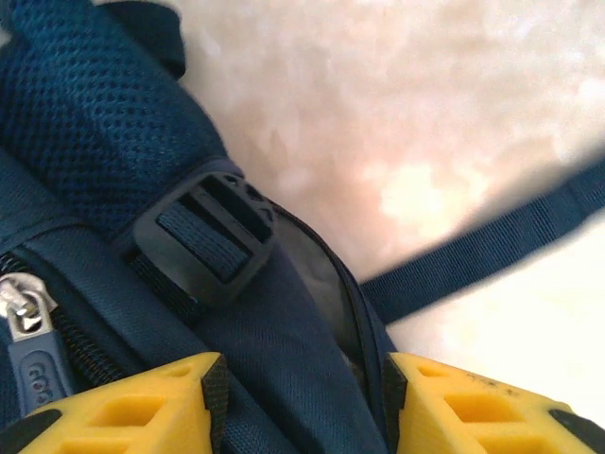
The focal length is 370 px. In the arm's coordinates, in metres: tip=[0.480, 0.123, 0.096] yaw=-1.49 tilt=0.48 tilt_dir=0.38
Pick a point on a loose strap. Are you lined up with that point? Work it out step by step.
Loose strap: at (492, 251)
Spot straight below the gripper: (320, 332)
Offset right in the picture ~ 0.073 m
Offset up in the picture ~ 0.025 m
Picture right, in the arm's axes = (cos(yaw), sin(yaw)) = (cos(-1.49), sin(-1.49)) = (0.081, -0.997)
Picture up, in the arm's axes = (-sin(yaw), cos(yaw)) = (0.997, 0.081)
Move = offset right * picture right + offset up * picture up = 0.073 * (0.081, -0.997) + 0.025 * (0.997, 0.081) = (0.031, -0.071) m
New position = tip + move = (0.480, 0.123) + (0.031, -0.071) = (0.511, 0.052) m
Distance to move = sqrt(0.031**2 + (-0.071)**2) = 0.077 m
Lined up (within 0.02 m)? 0.077 >= 0.02, so no
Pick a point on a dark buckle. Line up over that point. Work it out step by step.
Dark buckle: at (203, 236)
Spot straight below the gripper: (320, 332)
Offset right in the picture ~ -0.030 m
Offset up in the picture ~ 0.034 m
Picture right, in the arm's axes = (cos(yaw), sin(yaw)) = (cos(-1.49), sin(-1.49)) = (0.081, -0.997)
Picture up, in the arm's axes = (-sin(yaw), cos(yaw)) = (0.997, 0.081)
Move = offset right * picture right + offset up * picture up = -0.030 * (0.081, -0.997) + 0.034 * (0.997, 0.081) = (0.031, 0.033) m
New position = tip + move = (0.480, 0.123) + (0.031, 0.033) = (0.511, 0.156) m
Distance to move = sqrt(0.031**2 + 0.033**2) = 0.045 m
Already lined up (within 0.02 m)? 0.045 >= 0.02, so no
